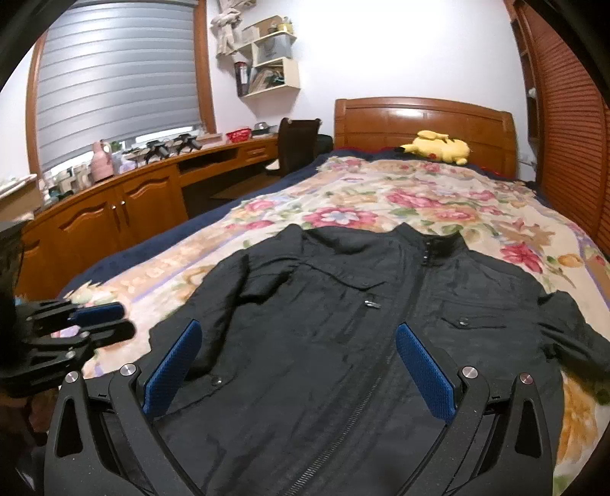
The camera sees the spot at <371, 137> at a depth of 156.9 centimeters.
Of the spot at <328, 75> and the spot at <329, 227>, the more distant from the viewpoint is the spot at <328, 75>.
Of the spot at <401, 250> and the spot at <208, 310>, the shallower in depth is the spot at <208, 310>.
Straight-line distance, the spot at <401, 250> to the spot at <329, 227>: 16.0 centimeters.
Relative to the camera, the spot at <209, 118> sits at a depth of 162.7 centimeters.
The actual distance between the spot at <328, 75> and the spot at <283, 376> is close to 213.0 centimeters.
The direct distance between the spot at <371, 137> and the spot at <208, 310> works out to 172.1 centimeters.
